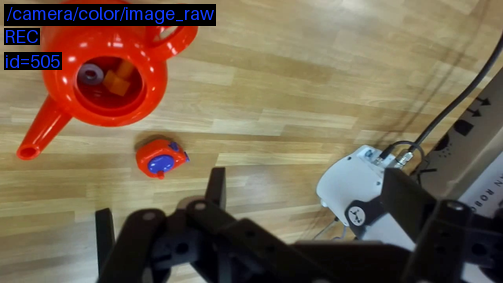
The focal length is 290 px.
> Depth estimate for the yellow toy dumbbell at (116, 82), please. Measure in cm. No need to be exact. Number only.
29
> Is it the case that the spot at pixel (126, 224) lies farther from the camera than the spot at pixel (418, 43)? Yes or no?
no
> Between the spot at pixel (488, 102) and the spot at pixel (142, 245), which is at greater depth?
spot at pixel (488, 102)
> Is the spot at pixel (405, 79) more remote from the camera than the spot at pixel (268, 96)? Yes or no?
yes
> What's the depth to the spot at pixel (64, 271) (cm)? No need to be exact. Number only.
48
